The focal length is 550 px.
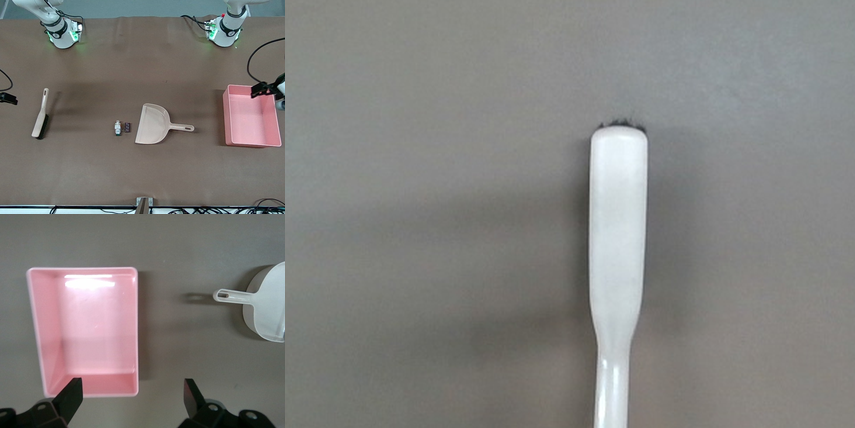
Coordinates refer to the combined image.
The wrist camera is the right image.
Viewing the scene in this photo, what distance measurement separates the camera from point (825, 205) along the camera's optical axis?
39.9cm

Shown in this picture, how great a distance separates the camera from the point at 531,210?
16.91 inches

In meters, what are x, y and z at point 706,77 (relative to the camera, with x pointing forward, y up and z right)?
(0.397, 0.100, 0.101)

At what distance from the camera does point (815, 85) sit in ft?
1.272

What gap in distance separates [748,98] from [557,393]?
0.918ft

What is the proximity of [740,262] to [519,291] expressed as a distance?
17.7 cm

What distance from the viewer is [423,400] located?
46.6cm

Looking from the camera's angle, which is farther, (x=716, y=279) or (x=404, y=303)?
(x=404, y=303)

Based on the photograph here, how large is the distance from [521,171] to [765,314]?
22.3 cm

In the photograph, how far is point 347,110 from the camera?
0.436 m

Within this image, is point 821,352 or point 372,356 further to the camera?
point 372,356

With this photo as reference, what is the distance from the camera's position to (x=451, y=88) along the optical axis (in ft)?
1.389

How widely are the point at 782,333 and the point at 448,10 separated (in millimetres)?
353

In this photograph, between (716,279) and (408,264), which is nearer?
(716,279)

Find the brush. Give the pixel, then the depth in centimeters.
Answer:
(616,255), 37.7 centimeters

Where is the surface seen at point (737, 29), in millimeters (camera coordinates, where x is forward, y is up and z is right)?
(390, 132, 121)

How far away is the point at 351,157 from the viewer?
1.449 ft

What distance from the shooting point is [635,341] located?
1.427ft
